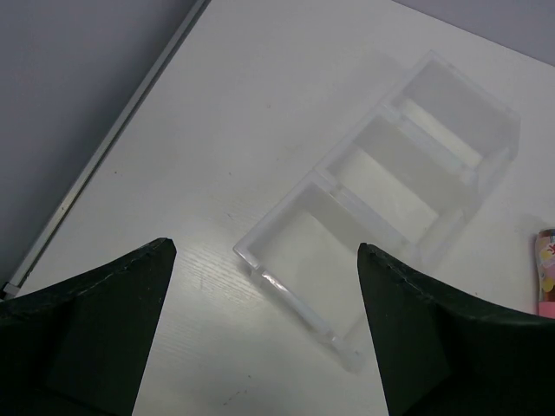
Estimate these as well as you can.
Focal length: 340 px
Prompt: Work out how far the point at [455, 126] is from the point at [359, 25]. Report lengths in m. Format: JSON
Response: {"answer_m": 0.220}

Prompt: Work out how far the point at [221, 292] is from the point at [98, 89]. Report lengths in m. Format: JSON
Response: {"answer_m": 0.333}

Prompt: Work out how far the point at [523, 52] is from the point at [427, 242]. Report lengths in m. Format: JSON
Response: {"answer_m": 0.398}

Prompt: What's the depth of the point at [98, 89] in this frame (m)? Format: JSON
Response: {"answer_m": 0.472}

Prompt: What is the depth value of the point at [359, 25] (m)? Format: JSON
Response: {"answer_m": 0.532}

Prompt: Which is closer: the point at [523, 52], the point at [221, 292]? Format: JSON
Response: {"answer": "point at [221, 292]"}

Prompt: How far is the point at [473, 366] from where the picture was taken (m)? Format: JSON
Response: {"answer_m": 0.062}

